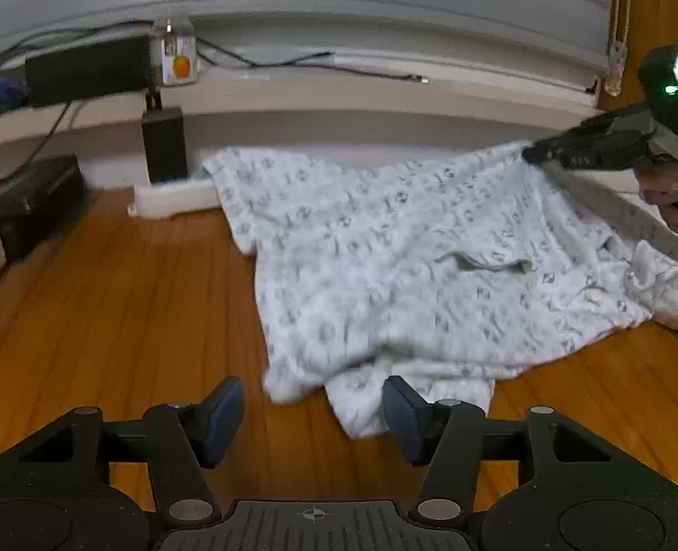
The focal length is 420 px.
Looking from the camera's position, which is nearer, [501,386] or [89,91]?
[501,386]

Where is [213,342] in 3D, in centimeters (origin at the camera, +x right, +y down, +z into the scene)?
(-7.2, 3.9, 23.6)

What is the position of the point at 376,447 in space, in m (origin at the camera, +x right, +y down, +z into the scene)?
(0.018, 0.079, 0.184)

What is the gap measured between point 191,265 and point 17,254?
0.530 feet

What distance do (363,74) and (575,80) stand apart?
0.385 metres

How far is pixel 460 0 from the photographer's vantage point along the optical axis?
0.446 meters

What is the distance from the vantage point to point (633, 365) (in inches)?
9.03

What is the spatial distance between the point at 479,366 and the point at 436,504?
0.541 ft

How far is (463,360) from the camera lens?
211mm

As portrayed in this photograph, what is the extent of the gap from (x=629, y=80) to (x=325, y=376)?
0.657 meters

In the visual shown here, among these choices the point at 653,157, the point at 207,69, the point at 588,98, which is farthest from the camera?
the point at 588,98

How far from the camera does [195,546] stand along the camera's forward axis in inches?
1.93

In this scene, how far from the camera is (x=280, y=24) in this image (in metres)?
0.439

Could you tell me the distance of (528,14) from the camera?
18.42 inches

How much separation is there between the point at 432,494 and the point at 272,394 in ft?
0.490

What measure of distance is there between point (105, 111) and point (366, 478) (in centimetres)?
38.6

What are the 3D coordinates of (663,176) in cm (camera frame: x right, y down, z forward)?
(25.5, -7.8, 25.5)

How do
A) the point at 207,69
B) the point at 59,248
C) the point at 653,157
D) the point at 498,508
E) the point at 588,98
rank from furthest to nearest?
the point at 588,98 > the point at 207,69 > the point at 59,248 > the point at 653,157 > the point at 498,508

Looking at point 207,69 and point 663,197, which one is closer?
point 663,197

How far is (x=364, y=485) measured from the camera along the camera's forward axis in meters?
0.166

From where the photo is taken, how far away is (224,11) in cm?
39.9

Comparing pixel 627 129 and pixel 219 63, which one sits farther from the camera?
pixel 219 63

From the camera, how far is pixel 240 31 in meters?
0.432
